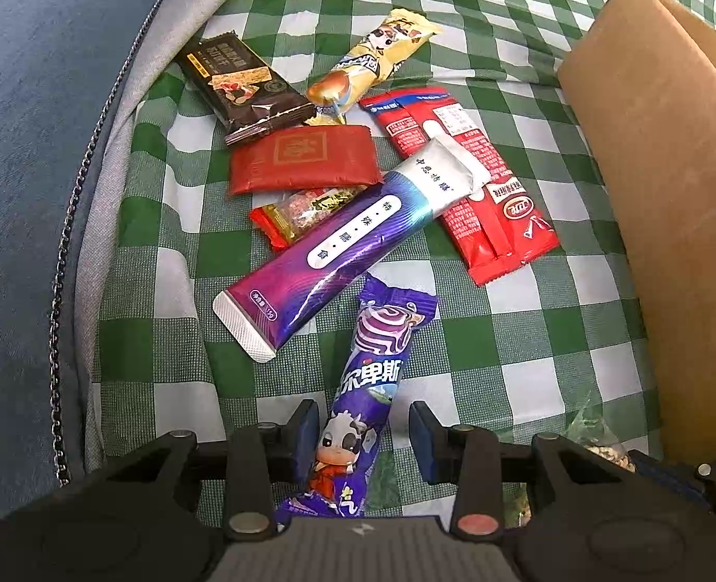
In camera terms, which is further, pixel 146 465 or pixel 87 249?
pixel 87 249

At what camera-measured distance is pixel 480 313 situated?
0.191 m

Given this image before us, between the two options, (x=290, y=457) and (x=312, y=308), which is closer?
(x=290, y=457)

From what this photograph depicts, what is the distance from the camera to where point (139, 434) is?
132 millimetres

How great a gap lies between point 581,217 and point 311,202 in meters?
0.173

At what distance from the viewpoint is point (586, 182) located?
23.6 cm

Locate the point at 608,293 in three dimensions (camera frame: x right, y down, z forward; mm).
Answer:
(154, -1, 205)

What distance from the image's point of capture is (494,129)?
23.9 centimetres

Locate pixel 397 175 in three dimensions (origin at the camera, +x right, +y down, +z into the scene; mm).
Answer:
(20, -60, 196)

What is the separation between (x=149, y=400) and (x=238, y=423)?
4.0cm

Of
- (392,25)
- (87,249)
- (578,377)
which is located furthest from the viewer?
(392,25)

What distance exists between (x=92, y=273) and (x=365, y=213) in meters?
0.137

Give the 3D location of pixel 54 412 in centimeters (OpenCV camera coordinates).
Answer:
(-12.6, 4.7, 11.9)

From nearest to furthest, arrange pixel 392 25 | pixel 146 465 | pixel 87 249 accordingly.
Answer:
pixel 146 465 → pixel 87 249 → pixel 392 25

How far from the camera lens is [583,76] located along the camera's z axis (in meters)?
0.236

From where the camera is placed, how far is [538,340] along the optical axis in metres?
0.190

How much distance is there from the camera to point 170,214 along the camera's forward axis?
167 millimetres

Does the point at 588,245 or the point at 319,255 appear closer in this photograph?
the point at 319,255

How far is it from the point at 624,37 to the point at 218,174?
28.6cm

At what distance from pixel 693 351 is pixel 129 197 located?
312 mm

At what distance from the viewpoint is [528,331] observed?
191 millimetres

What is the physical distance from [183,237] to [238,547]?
155 mm

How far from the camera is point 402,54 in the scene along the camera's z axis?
8.56 inches
